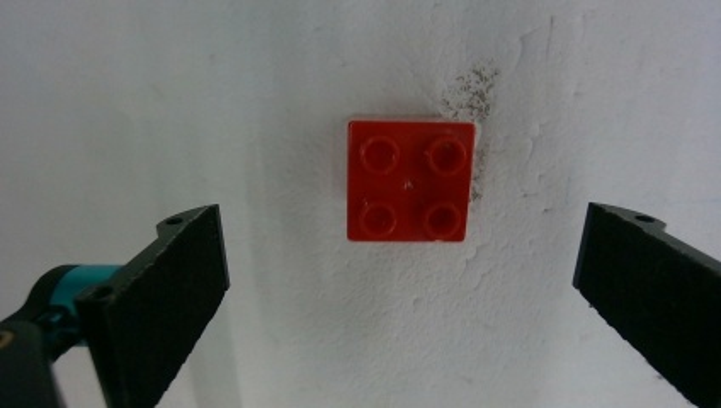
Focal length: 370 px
Query: Nearer to camera: the surface at <424, 327>, or the small red building brick seen at <410, 181>?
Result: the small red building brick seen at <410, 181>
Query: How far is the surface at <424, 327> away from the small red building brick seen at <410, 181>? Give it in inches. Roughly is fine.
Result: 3 inches
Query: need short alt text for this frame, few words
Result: Red toy brick between open gripper jaws
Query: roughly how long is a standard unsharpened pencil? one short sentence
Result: A standard unsharpened pencil is about 19 cm long.
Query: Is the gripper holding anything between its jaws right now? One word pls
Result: No
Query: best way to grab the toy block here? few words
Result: Close jaws gently on opposite sides
